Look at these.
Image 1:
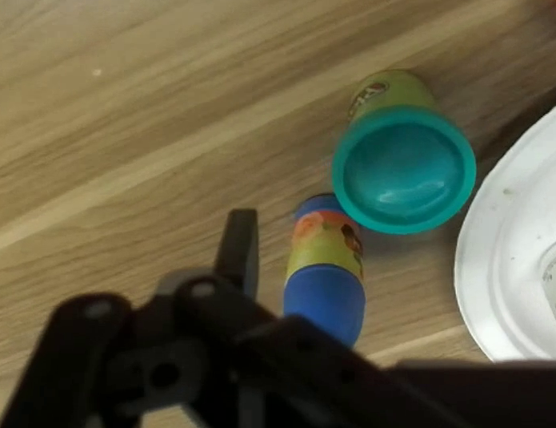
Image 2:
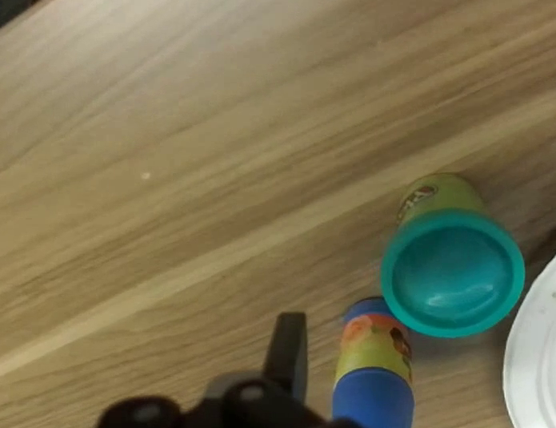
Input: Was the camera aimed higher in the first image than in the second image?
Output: no
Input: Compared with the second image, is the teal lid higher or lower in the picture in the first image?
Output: higher
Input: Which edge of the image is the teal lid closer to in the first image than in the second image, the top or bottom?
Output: top
